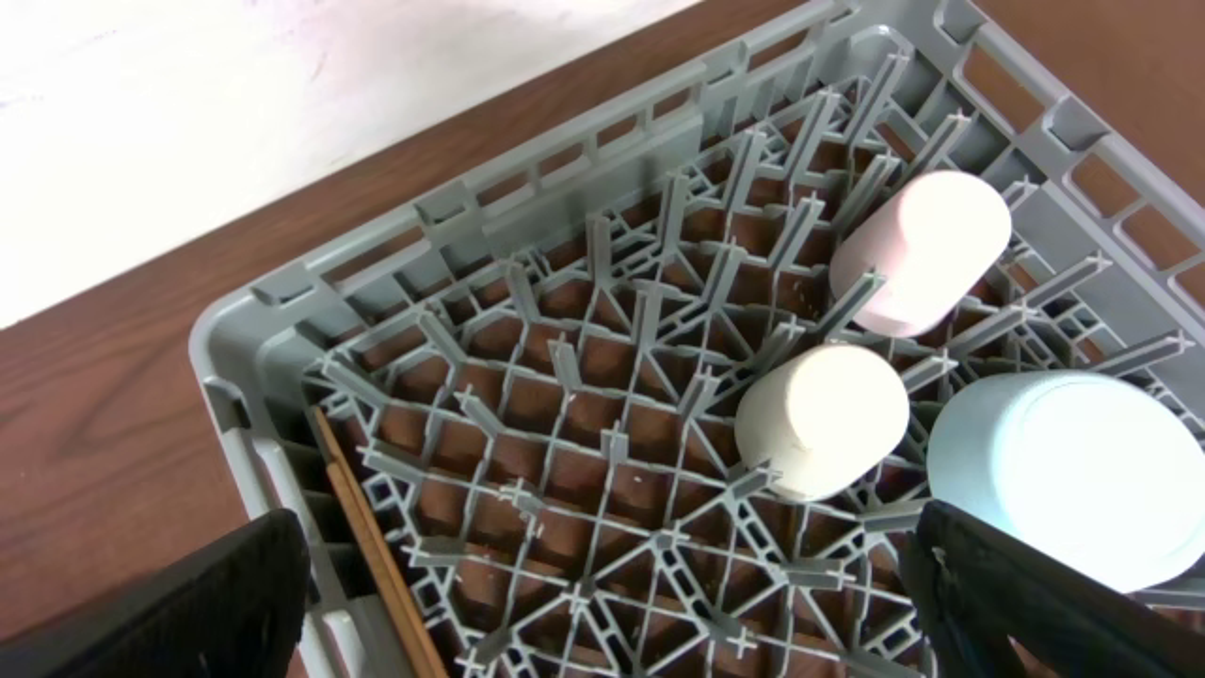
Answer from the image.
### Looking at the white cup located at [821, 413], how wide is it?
That'd be about 7.2 cm.

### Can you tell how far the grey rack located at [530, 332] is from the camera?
Its depth is about 39.9 cm.

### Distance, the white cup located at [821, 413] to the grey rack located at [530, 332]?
They're about 19.3 cm apart.

